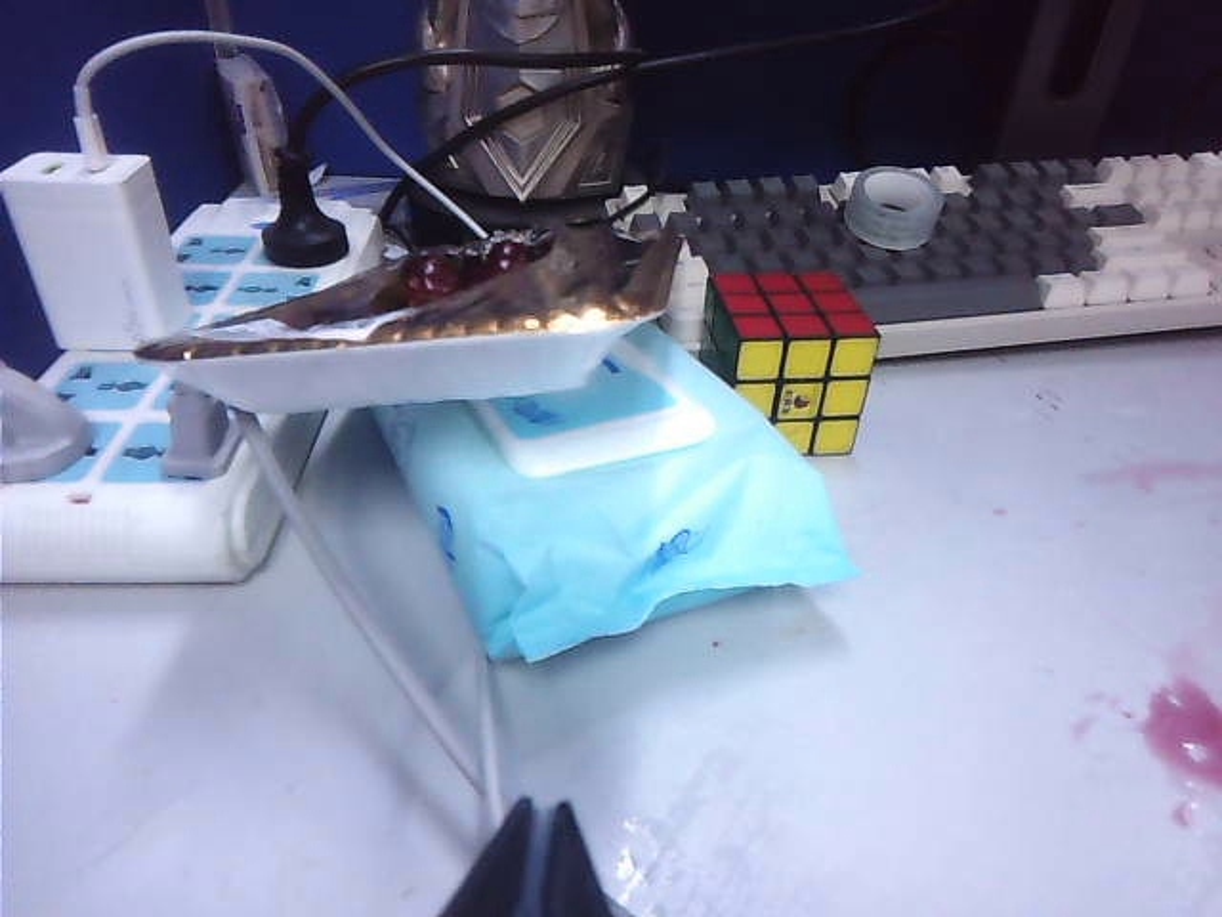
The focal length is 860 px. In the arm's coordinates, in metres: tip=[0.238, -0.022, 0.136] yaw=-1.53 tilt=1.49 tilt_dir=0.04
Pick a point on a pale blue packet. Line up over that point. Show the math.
Pale blue packet: pixel (613, 507)
Where the gripper would land: below the image
Offset right in the image ≈ 0.004 m
Offset up in the image ≈ 0.143 m
Image right, in the arm's axes = (cos(yaw), sin(yaw)) = (cos(-1.53), sin(-1.53)) = (0.041, -0.999)
Image up, in the arm's axes = (-sin(yaw), cos(yaw)) = (0.999, 0.041)
Move = offset right × image right + offset up × image up = 0.004 × (0.041, -0.999) + 0.143 × (0.999, 0.041) = (0.143, 0.002) m
New position = tip + move = (0.238, -0.022) + (0.143, 0.002) = (0.381, -0.020) m
Distance to move = √(0.143² + 0.002²) = 0.143 m
Already lined up (within 0.02 m)? 0.143 ≥ 0.02, so no
